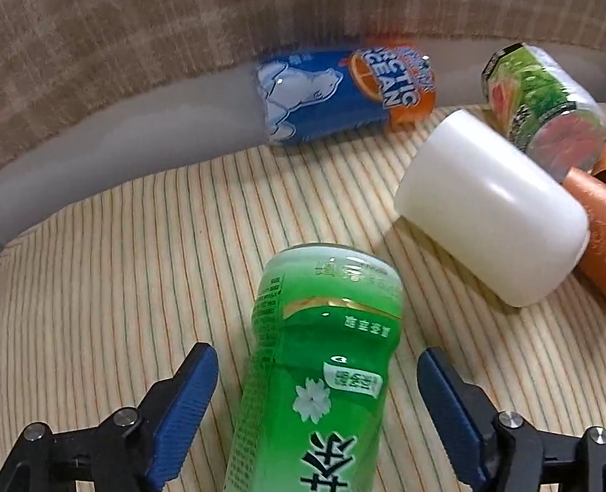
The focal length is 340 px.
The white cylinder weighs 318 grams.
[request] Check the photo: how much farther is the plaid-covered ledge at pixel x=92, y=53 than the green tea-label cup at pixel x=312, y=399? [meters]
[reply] About 0.050 m.
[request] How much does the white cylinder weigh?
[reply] 318 grams
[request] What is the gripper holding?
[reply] Nothing, its fingers look open
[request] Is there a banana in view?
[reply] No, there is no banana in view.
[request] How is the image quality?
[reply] Fairly clear, slightly soft
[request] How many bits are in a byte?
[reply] Eight bits
